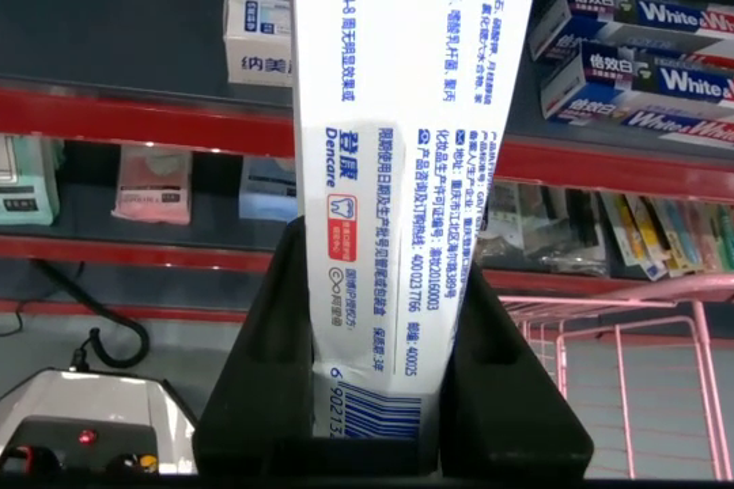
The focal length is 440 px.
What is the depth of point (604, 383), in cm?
126.6
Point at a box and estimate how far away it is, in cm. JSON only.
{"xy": [693, 102], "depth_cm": 33.5}
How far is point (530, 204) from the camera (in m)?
0.746
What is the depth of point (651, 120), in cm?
35.9
